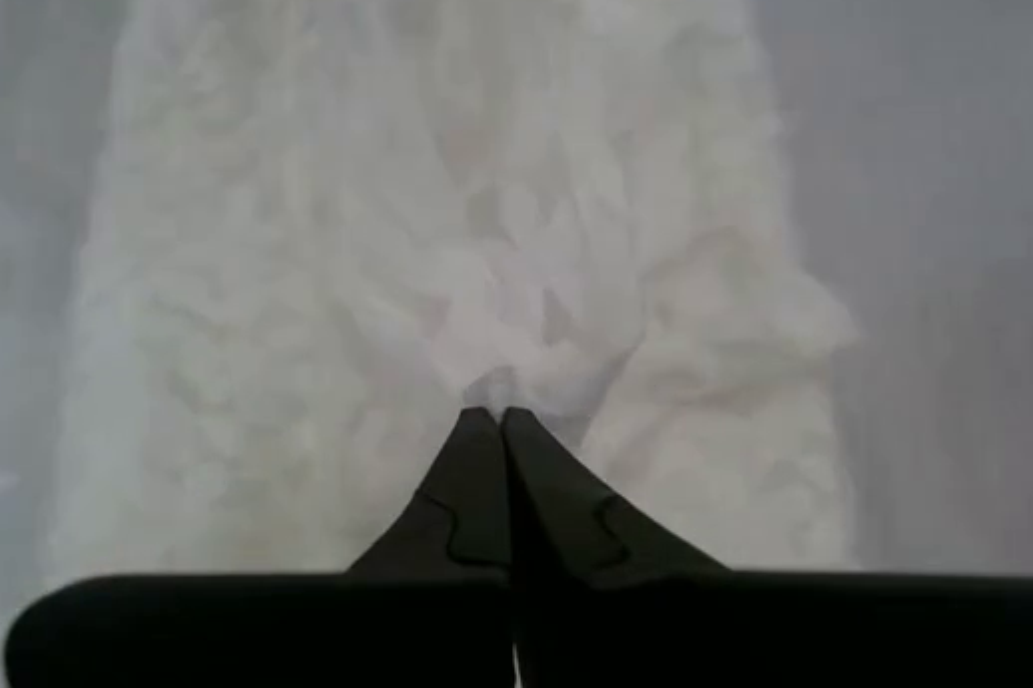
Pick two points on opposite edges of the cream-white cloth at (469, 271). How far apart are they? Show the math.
Physical size ≈ 23.2 cm
Edge pixels: (80, 275), (797, 268)
Apparent size = √((797 - 80)² + (275 - 268)²) = 717 px
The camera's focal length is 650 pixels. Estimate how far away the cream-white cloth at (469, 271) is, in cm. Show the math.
Depth = focal length × physical size / apparent size = 650 × 23.2 / 717 = 21.0 cm
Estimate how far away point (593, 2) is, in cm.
22.0
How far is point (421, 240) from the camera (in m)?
0.199
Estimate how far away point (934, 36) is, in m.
0.230
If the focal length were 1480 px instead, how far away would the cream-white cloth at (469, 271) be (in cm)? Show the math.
Depth = focal length × physical size / apparent size = 1480 × 23.2 / 717 = 47.9 cm
